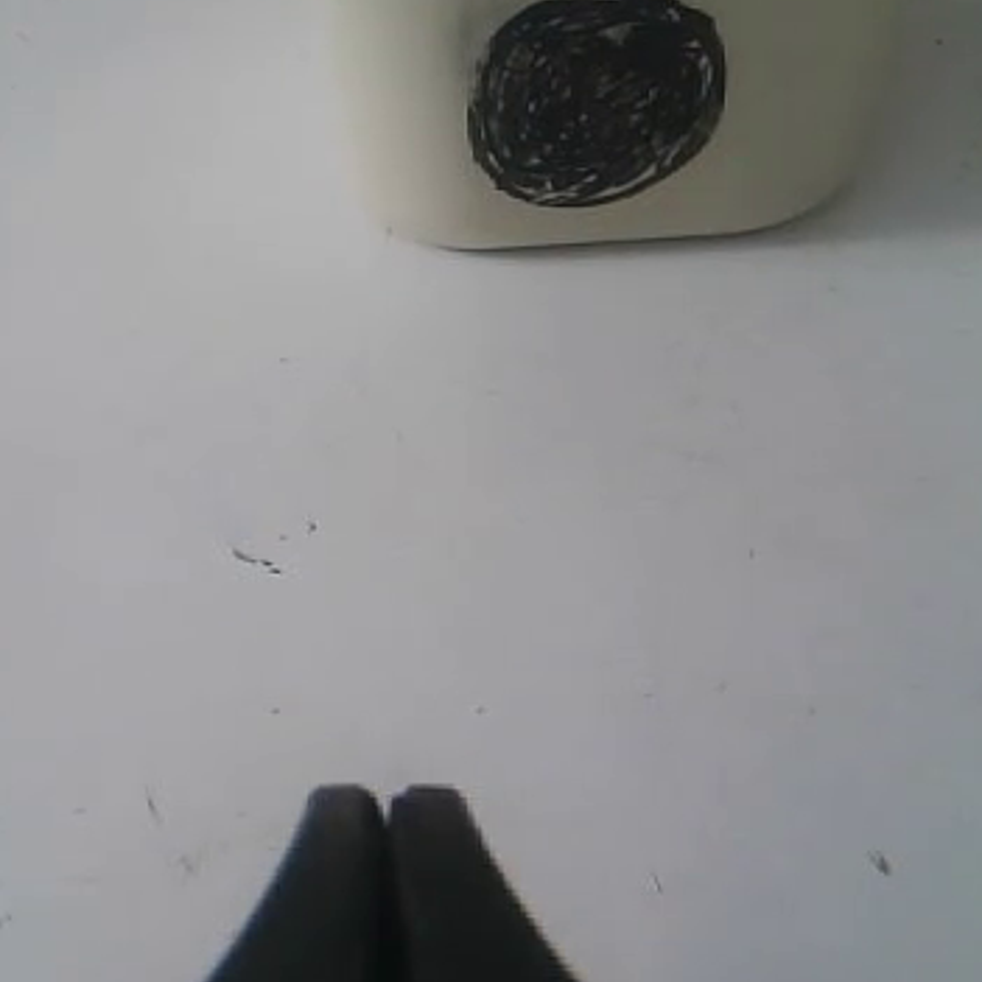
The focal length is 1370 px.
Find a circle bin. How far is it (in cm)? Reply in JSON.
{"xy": [818, 107], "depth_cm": 33.9}
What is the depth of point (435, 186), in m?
0.351
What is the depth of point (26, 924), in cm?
23.8
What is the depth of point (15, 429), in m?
0.336
